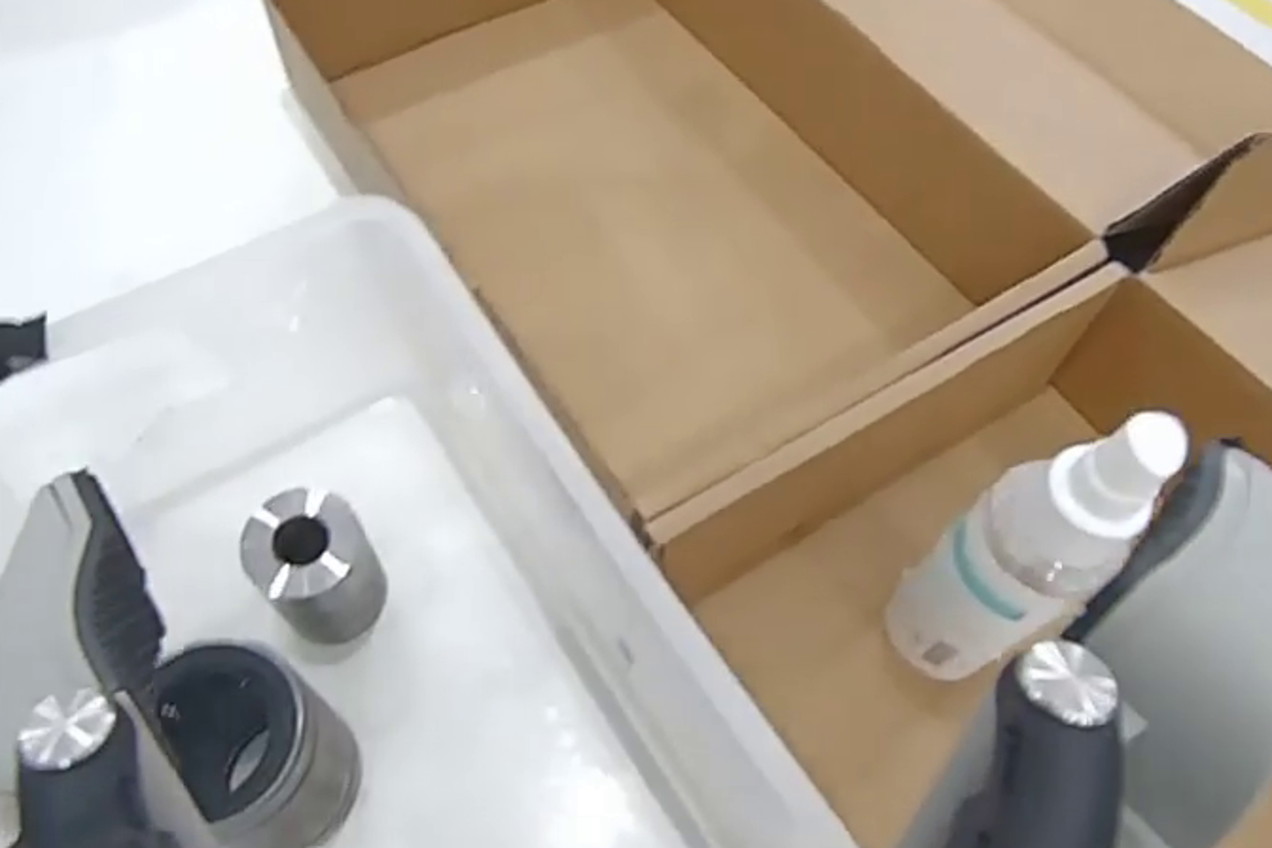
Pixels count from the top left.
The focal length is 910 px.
Camera distance of the sleeve located at (313, 578)?
(a) 9 cm (b) 28 cm (c) 16 cm (d) 5 cm
b
Longest side of the sleeve located at (313, 578) — how long?
(a) 9 cm (b) 6 cm
b
In the real world, how wide is the sleeve located at (313, 578)?
(a) 3 cm (b) 7 cm
a
